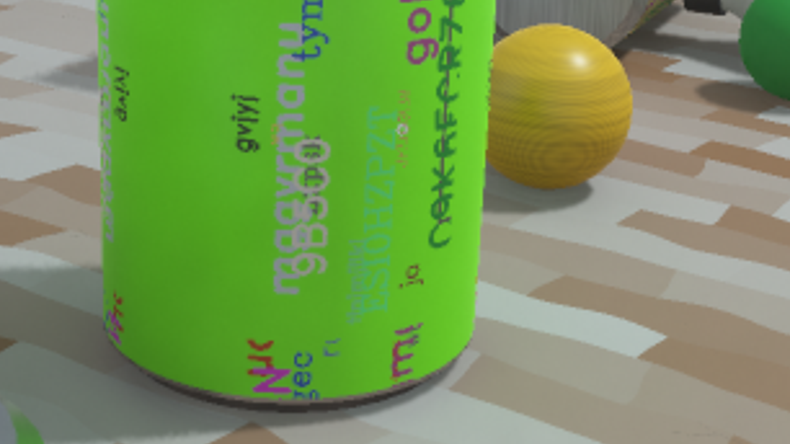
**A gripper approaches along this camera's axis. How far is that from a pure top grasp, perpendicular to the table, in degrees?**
around 69°

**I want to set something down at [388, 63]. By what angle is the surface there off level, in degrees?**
around 90°

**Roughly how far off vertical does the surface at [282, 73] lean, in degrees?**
around 0°

